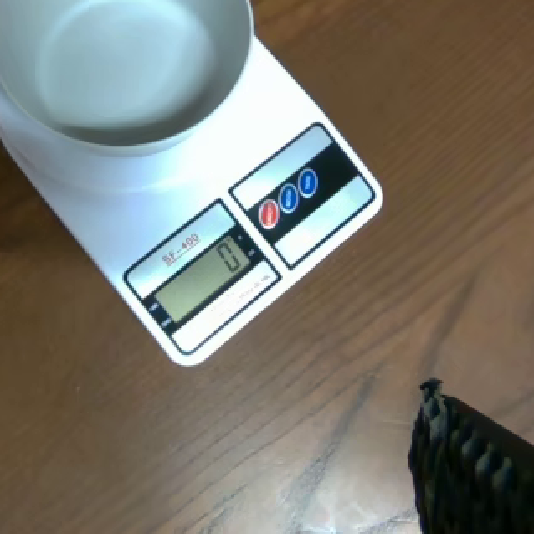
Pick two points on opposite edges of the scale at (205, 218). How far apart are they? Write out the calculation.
True size ≈ 15.2 cm
Edge pixels: (68, 230), (279, 64)
Size in pixels = sqrt((279 - 68)^2 + (230 - 64)^2) = 268 px
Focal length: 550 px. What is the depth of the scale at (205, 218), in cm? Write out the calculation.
Distance = focal length * true size / size in pixels = 550 * 15.2 / 268 = 31.2 cm
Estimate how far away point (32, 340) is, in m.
0.296
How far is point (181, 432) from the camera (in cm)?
29.1
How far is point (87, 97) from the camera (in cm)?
28.3
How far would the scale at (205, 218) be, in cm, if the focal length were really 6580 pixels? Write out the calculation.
Distance = focal length * true size / size in pixels = 6580 * 15.2 / 268 = 373.2 cm
